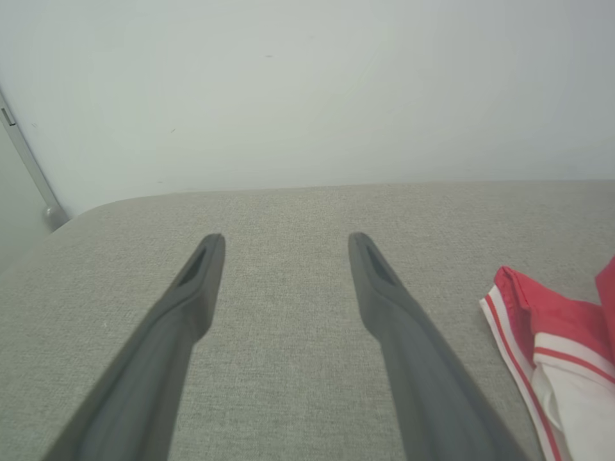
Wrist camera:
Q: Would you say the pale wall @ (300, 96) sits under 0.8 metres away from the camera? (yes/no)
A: Yes
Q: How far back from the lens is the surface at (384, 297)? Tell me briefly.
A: 0.079 metres.
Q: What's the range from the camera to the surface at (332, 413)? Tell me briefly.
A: Somewhere near 0.185 metres.
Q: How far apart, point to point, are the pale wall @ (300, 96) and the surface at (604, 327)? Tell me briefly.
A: About 0.517 metres apart.
